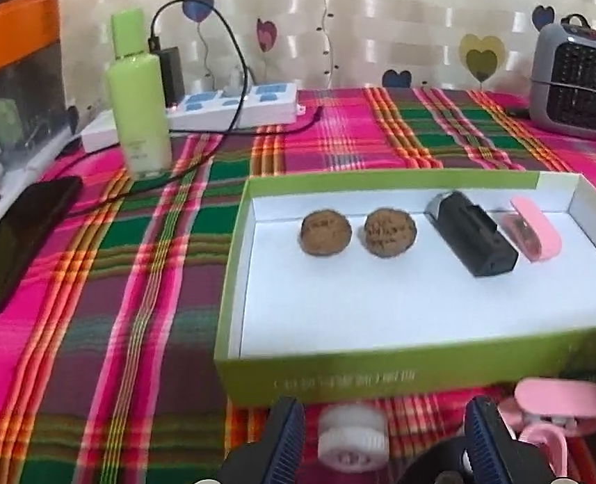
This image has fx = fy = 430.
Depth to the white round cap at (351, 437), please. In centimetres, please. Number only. 14.0
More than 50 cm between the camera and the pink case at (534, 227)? no
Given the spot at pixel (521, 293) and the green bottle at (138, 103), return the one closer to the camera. spot at pixel (521, 293)
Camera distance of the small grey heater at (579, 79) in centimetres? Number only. 37.0
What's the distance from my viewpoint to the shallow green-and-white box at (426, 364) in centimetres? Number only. 16.1
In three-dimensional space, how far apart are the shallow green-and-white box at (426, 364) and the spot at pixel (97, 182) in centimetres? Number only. 35.4
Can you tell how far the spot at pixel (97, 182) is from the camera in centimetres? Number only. 38.7
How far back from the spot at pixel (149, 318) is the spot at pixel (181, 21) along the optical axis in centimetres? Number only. 30.2
